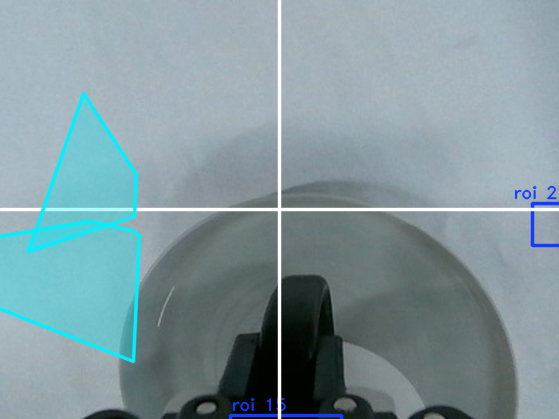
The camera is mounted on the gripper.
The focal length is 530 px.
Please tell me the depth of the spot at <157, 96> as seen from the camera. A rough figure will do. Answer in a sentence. The depth of the spot at <157, 96> is 248 mm.
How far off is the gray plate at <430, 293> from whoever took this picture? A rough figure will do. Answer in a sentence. The camera sees the gray plate at <430, 293> at a depth of 233 mm.
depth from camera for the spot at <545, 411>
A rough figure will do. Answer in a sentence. The spot at <545, 411> sits 241 mm from the camera.
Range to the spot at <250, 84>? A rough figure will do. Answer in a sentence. From the lens, the spot at <250, 84> is about 237 mm away.
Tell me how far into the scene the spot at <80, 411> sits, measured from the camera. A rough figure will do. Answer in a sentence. From the viewpoint of this photo, the spot at <80, 411> is 293 mm away.
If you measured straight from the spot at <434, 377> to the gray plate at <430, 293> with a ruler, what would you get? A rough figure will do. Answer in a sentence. The segment joining the spot at <434, 377> and the gray plate at <430, 293> has a length of 40 mm.
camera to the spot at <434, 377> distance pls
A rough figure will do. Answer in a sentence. The range from the camera to the spot at <434, 377> is 241 mm.
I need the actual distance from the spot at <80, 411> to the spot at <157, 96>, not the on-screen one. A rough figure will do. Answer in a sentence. The vector from the spot at <80, 411> to the spot at <157, 96> has a length of 170 mm.
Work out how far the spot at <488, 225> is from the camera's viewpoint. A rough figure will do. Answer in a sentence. Looking through the camera, the spot at <488, 225> is about 228 mm away.
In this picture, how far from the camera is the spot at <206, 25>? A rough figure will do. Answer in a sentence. From the viewpoint of this photo, the spot at <206, 25> is 236 mm away.
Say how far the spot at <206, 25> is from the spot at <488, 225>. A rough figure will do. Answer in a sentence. From the spot at <206, 25> to the spot at <488, 225> it is 154 mm.
